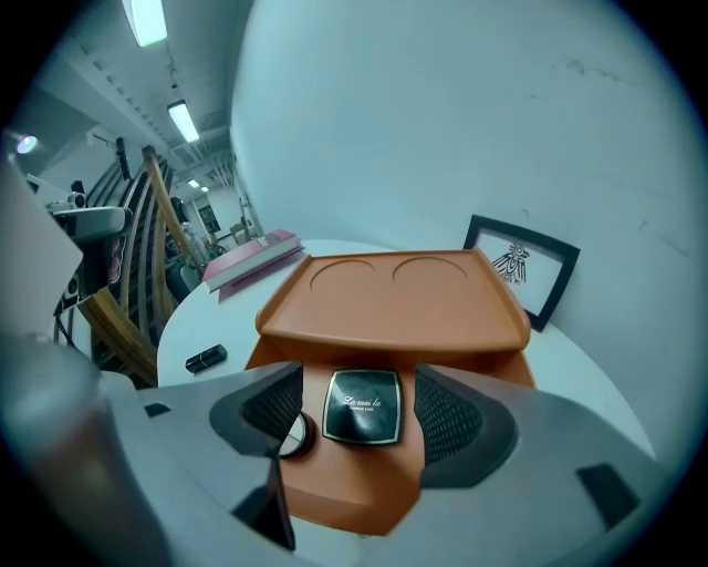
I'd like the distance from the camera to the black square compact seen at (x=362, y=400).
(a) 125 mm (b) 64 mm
(a) 125 mm
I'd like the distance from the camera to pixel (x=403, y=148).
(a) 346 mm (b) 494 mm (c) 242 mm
(c) 242 mm
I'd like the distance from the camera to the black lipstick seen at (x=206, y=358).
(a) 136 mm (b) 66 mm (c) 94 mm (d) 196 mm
(d) 196 mm
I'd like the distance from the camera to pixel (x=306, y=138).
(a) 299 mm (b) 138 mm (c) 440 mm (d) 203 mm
(c) 440 mm
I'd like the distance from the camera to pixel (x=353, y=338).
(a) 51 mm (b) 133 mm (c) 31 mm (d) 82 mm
(b) 133 mm
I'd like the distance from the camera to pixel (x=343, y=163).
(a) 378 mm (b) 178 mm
(a) 378 mm
